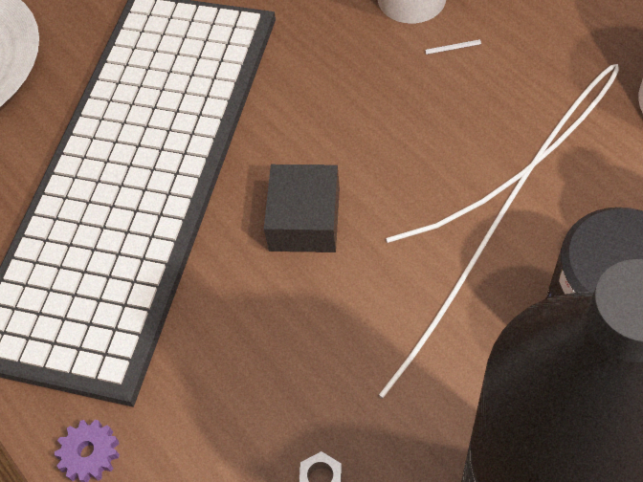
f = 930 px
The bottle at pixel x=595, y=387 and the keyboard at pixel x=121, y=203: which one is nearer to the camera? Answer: the bottle
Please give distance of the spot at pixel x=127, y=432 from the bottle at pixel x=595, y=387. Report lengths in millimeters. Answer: around 378 millimetres
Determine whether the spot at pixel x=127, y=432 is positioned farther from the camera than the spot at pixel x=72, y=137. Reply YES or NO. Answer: NO
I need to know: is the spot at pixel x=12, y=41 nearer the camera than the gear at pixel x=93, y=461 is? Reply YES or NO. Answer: NO
